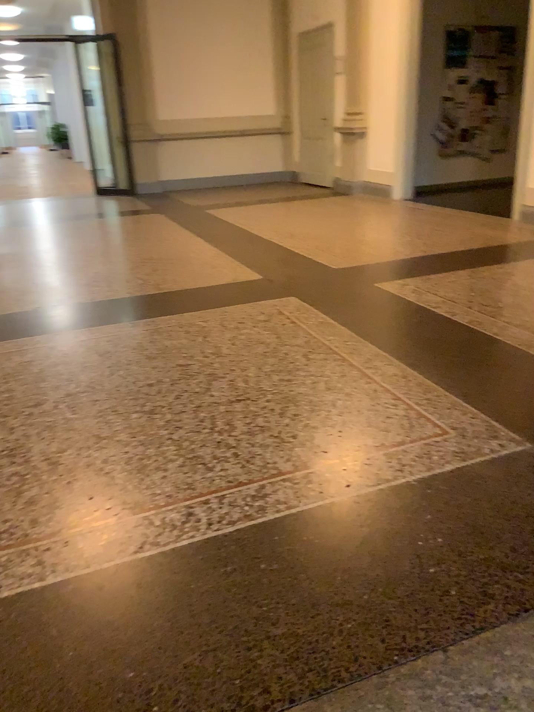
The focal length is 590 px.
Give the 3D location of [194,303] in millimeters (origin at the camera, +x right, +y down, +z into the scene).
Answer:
(-433, -274, 3588)

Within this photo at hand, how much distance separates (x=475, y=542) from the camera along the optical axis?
4.94 feet

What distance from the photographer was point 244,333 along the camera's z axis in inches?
120

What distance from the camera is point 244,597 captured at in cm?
137

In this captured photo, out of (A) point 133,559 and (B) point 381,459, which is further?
(B) point 381,459

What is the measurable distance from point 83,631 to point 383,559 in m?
0.72

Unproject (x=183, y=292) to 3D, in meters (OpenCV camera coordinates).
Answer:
(-0.53, -0.36, 3.82)

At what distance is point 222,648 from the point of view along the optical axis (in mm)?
1249

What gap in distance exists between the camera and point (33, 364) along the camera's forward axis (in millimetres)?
2799

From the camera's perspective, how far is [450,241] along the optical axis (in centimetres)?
478

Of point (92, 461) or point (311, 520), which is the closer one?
point (311, 520)

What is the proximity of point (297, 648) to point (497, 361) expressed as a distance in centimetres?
171

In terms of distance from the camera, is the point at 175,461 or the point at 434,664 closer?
the point at 434,664

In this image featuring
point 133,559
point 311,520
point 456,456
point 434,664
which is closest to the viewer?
point 434,664

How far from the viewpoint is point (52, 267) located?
4.60 m

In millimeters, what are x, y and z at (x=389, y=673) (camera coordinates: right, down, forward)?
(247, 649, 1177)

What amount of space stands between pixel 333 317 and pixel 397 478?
153cm

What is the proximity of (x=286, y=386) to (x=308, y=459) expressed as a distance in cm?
55

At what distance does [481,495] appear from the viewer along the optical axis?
1688 millimetres

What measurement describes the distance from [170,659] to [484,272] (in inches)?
131

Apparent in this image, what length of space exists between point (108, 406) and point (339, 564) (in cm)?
123

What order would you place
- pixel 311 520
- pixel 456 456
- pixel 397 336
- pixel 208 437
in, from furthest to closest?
pixel 397 336 → pixel 208 437 → pixel 456 456 → pixel 311 520

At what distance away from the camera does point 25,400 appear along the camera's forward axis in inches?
95.9
